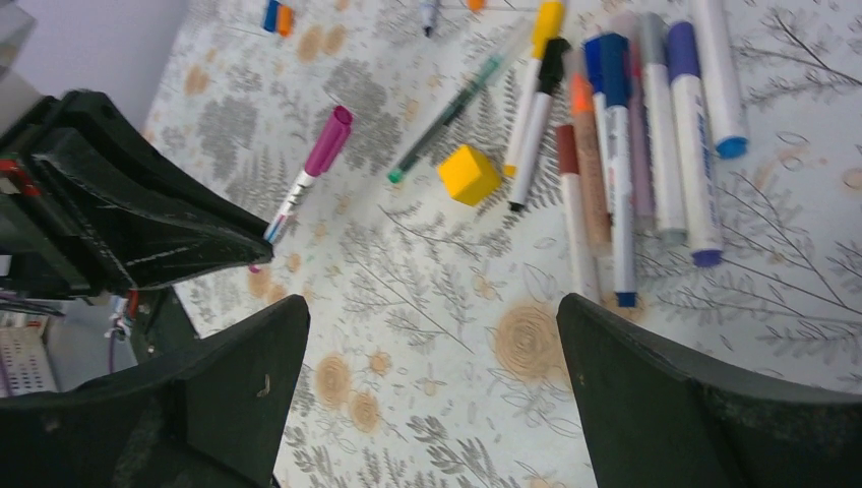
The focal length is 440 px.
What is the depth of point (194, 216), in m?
0.25
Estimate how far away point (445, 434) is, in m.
0.28
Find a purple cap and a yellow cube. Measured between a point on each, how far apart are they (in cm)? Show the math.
Purple cap: at (336, 129), depth ≈ 22.0 cm
Yellow cube: at (468, 173), depth ≈ 26.5 cm
Gap across the image ≈ 7.0 cm
Depth gap = 26.5 - 22.0 = 4.5 cm
Total distance = √(gap across the image² + depth gap²) = √(7.0² + 4.5²) = 8.3 cm
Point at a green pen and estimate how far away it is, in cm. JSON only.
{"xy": [504, 55], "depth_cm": 28.7}
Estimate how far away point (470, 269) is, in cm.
28.3
